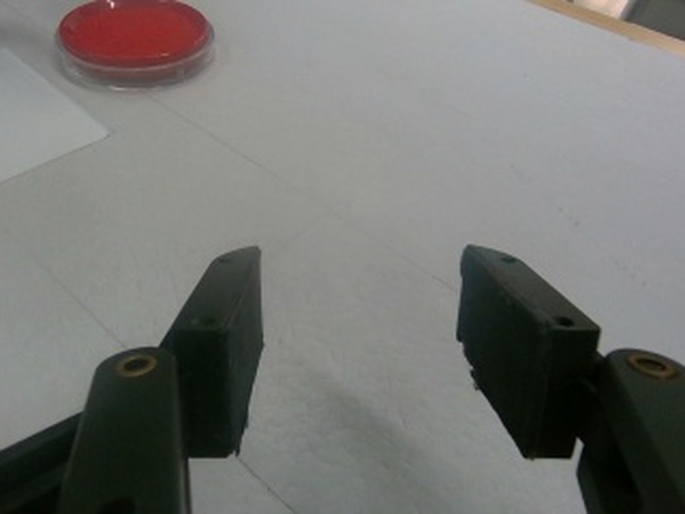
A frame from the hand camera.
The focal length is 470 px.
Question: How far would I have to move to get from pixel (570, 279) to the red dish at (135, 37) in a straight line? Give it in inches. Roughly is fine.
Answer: 9 inches.

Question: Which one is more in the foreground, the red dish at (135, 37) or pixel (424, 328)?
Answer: Pixel (424, 328).

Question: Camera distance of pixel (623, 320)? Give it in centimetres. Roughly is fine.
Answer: 17 centimetres.

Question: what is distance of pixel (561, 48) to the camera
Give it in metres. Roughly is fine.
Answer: 0.33 metres.

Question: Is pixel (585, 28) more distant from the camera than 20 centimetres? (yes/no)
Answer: Yes.

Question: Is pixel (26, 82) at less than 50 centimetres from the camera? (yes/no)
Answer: Yes.

